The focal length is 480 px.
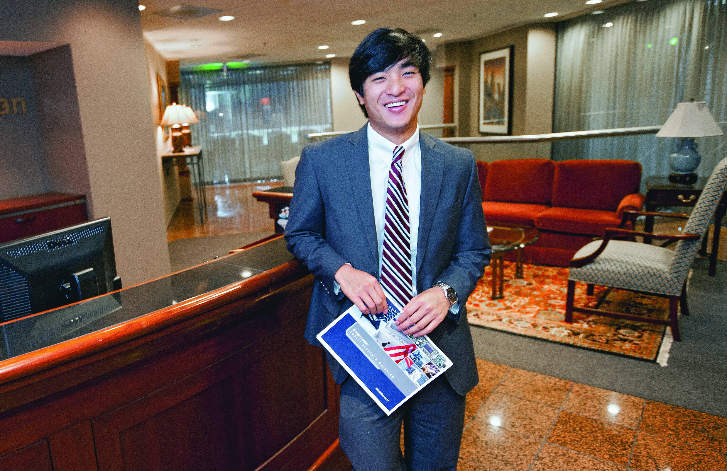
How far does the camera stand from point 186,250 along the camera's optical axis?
20.7 ft

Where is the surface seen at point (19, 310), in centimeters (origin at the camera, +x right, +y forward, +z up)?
(-99, 140, -22)

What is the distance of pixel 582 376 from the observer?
2836 mm

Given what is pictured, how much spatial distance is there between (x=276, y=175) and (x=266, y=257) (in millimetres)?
11919

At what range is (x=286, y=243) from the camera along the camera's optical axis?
1828 millimetres

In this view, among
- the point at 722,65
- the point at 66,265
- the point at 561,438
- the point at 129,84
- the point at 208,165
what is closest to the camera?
the point at 66,265

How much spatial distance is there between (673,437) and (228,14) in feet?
20.2

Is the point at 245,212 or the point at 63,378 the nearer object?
the point at 63,378

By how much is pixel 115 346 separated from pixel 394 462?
758 millimetres

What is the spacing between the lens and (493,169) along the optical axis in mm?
5867

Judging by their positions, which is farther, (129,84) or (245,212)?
(245,212)

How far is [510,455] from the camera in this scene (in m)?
2.17

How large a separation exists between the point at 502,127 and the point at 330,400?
7.77m

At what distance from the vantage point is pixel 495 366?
9.84 feet

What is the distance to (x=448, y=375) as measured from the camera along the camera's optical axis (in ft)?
4.22

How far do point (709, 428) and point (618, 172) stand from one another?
3.34m

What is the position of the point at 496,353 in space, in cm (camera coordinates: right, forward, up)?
(88, 318, -77)

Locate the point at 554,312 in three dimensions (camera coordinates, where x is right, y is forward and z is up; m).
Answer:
(1.48, 3.77, -0.60)

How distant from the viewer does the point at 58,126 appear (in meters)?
4.52

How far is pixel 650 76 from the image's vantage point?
6.75m

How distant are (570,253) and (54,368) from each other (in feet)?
15.4

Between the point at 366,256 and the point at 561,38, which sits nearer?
the point at 366,256

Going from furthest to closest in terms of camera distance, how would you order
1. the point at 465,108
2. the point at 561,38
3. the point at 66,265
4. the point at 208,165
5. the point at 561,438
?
the point at 208,165, the point at 465,108, the point at 561,38, the point at 561,438, the point at 66,265
